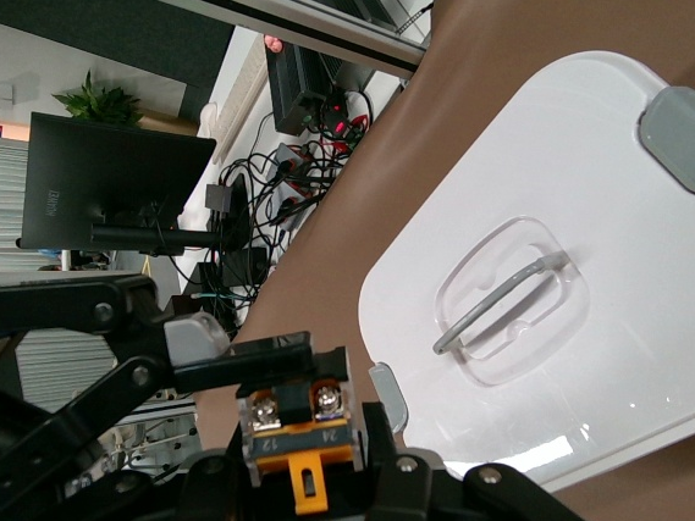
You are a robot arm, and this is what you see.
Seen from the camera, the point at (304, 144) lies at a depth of 35.4 in.
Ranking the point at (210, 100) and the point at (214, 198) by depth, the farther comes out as the point at (210, 100).
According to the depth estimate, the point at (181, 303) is 49.1 in from the camera.
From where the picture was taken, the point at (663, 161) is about 10.1 in away.
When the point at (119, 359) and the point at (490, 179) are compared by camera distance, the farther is the point at (490, 179).
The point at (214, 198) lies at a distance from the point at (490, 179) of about 36.6 in.
